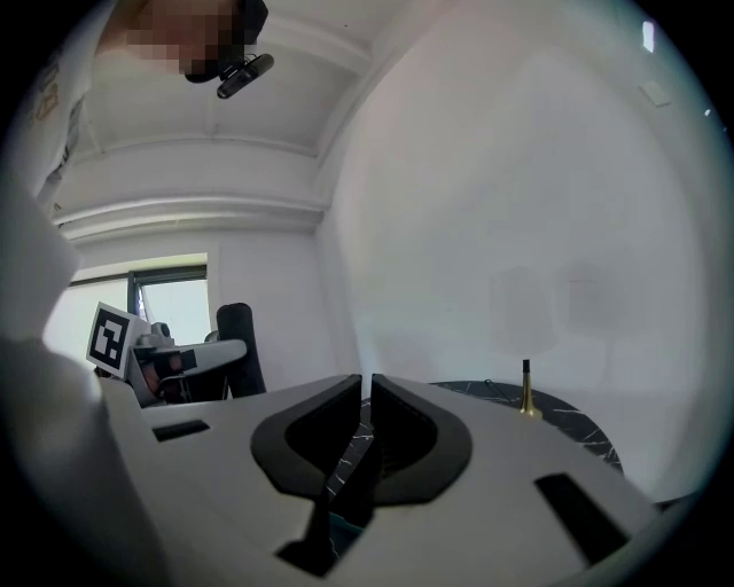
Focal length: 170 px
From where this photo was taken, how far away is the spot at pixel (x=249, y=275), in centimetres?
136.9 cm, roughly.

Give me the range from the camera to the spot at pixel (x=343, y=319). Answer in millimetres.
Depth: 1395 mm.

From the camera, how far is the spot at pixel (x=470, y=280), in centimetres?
Roughly 56.3 cm from the viewpoint.

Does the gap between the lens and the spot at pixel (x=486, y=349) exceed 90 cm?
No.

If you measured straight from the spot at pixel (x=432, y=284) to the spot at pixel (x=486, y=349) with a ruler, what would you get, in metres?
Just about 0.324 m.

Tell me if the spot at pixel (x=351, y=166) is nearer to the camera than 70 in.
Yes.

